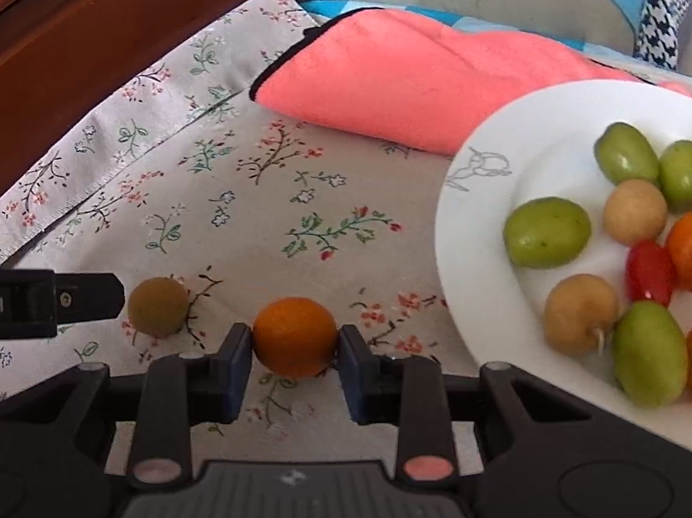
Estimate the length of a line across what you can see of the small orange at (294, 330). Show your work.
Real size ~ 2.6 cm
Opposite edges: (294, 297), (294, 379)
Size in the image = 379 - 297 = 82 px
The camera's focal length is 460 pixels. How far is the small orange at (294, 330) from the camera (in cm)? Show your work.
Depth = focal length * real size / size in the image = 460 * 2.6 / 82 = 14.6 cm
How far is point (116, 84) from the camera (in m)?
0.350
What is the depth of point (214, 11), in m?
0.381
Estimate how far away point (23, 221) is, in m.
0.298
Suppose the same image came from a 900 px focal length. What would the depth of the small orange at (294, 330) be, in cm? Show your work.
Depth = focal length * real size / size in the image = 900 * 2.6 / 82 = 28.5 cm
